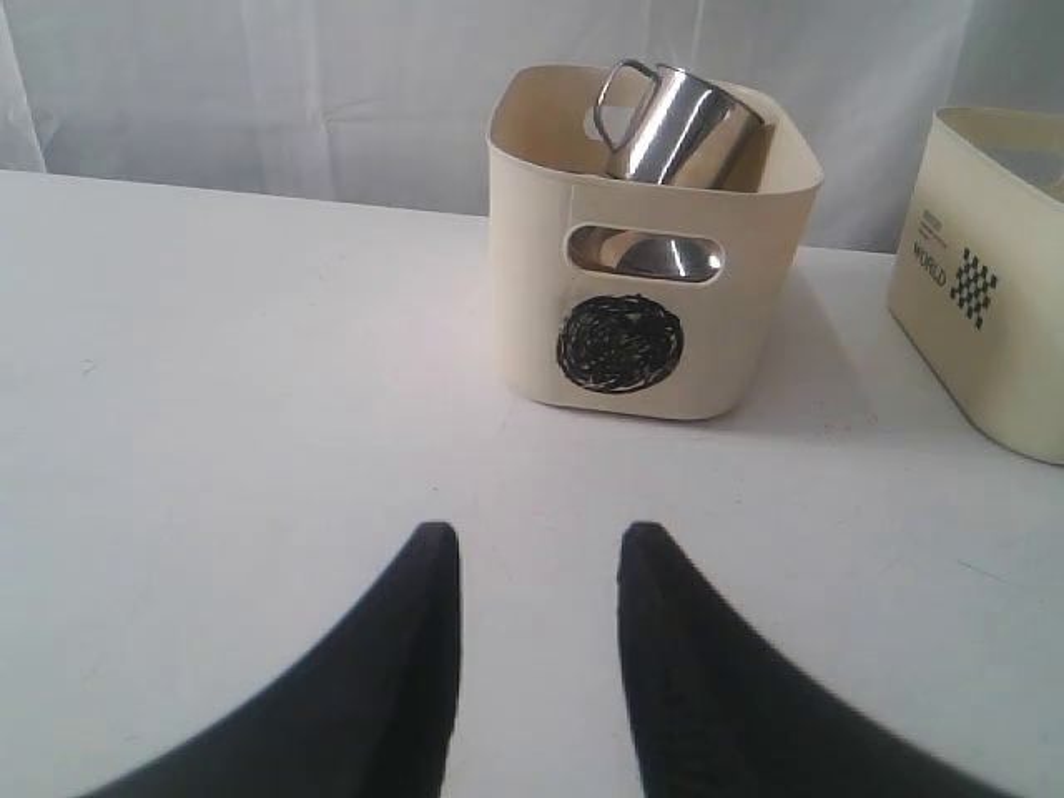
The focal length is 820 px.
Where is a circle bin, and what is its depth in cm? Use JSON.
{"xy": [596, 339], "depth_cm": 43.7}
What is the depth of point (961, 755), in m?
0.305
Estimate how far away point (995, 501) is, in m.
0.437
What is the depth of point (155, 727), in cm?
28.9
